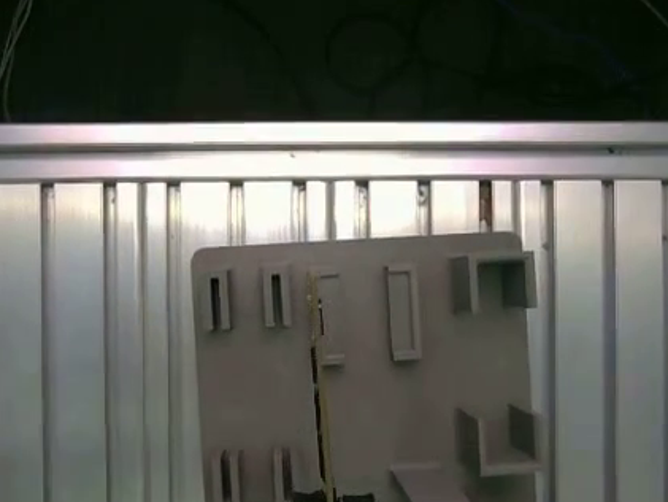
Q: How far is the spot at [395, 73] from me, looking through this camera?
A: ~125.9 centimetres
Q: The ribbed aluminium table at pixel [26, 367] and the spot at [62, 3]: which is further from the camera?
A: the spot at [62, 3]
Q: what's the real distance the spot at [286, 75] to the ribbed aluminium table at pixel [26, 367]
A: ~95.8 centimetres
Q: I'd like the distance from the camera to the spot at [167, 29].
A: ~122.4 centimetres
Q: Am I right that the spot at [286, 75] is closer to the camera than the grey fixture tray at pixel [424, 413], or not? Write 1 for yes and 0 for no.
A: 0
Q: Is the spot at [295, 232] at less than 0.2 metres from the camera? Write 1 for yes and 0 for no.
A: 0
